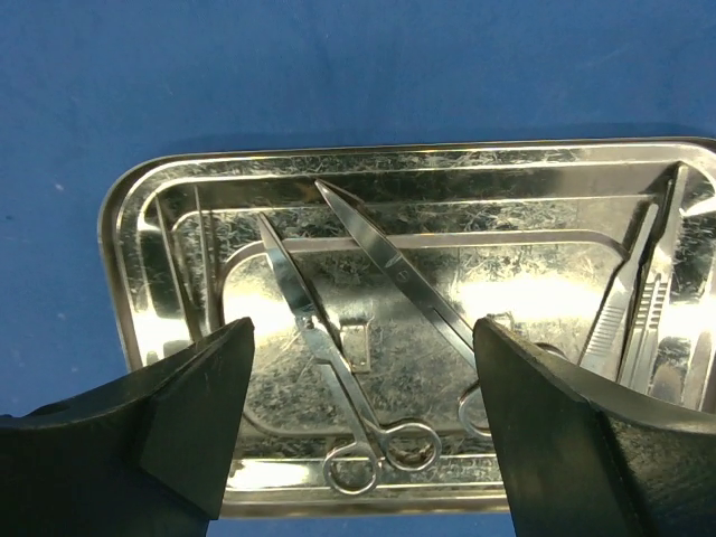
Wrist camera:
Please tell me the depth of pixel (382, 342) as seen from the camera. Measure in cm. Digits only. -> 18.4
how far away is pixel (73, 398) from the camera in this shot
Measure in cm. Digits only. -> 8.1
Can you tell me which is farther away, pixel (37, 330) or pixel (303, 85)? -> pixel (37, 330)
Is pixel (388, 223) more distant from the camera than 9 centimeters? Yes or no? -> yes
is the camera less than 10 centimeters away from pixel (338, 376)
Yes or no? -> no
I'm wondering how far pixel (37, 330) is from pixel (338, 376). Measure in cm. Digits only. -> 12.9
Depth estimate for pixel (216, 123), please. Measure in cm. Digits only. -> 15.7
